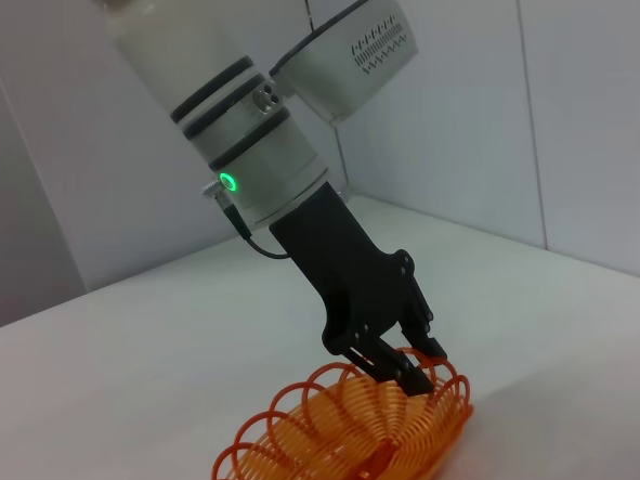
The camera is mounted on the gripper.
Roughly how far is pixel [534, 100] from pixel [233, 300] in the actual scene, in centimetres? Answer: Estimated: 38.2 centimetres.
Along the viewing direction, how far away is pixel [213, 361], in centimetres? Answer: Around 61.9 centimetres.
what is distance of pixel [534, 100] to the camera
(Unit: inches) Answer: 23.5 inches, roughly.
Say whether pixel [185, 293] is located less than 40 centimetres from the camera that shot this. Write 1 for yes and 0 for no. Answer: 0
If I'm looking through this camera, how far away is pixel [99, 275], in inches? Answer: It's roughly 35.3 inches from the lens.
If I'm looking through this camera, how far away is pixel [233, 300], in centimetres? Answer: That's 74.4 centimetres.
